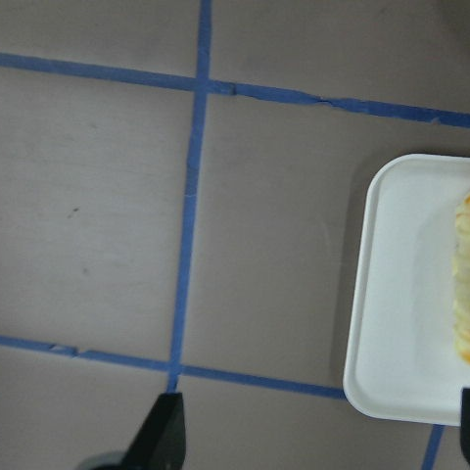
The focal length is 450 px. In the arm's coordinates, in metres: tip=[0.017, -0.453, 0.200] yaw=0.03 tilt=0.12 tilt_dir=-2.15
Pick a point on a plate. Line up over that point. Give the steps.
Plate: at (406, 374)
Where the gripper would land: (319, 257)
Error right in the picture ≈ 0.074 m
Error up in the picture ≈ -0.104 m
Picture right, in the arm's axes = (cos(yaw), sin(yaw)) = (cos(0.03), sin(0.03)) = (1.000, 0.030)
Picture up, in the arm's axes = (-sin(yaw), cos(yaw)) = (-0.030, 1.000)
Move = error right * picture right + error up * picture up = 0.074 * (1.000, 0.030) + (-0.104) * (-0.030, 1.000) = (0.077, -0.102) m
Goal = tip + move = (0.017, -0.453) + (0.077, -0.102) = (0.094, -0.555) m
Length of the move = sqrt(0.077^2 + (-0.102)^2) = 0.128 m
Lined up to begin with (within 0.02 m)? 0.128 >= 0.02, so no
